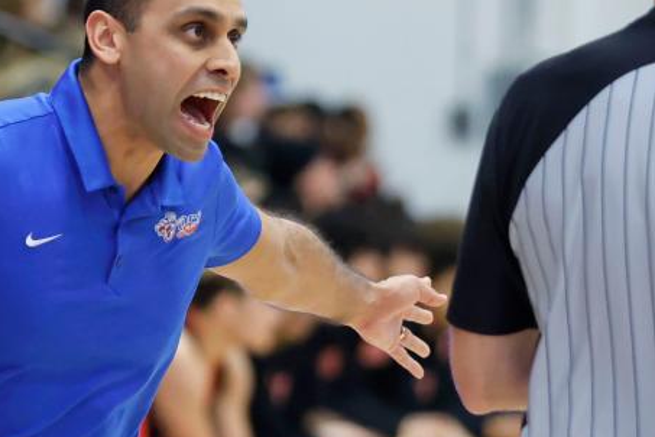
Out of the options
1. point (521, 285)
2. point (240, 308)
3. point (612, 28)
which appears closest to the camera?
point (521, 285)

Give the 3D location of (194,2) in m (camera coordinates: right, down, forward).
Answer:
(-0.18, -0.30, 5.85)

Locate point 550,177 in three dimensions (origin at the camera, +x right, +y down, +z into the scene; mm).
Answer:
(284, -52, 5411)

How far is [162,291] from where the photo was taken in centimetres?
605

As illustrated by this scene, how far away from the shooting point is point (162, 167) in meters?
6.12

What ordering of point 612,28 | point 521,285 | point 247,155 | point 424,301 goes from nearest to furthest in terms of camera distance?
point 521,285, point 424,301, point 247,155, point 612,28

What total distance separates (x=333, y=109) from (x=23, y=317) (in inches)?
620

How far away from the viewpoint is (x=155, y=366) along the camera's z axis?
618cm

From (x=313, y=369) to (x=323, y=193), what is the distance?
3631 mm

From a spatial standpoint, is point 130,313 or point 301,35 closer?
point 130,313

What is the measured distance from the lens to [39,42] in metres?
21.0

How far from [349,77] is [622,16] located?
1690mm

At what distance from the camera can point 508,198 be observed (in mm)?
5522

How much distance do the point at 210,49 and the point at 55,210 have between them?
1.05 ft

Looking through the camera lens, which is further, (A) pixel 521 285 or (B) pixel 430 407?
(B) pixel 430 407

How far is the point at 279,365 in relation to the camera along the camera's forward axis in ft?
46.2

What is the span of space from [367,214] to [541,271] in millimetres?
10763

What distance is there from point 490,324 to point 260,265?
45.9 inches

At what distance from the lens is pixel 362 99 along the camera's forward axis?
24563 millimetres

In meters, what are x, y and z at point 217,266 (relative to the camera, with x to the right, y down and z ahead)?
(-0.17, 0.08, 6.74)

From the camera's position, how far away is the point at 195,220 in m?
6.18

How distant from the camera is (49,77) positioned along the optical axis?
1697 centimetres

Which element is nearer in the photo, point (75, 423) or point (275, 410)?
point (75, 423)
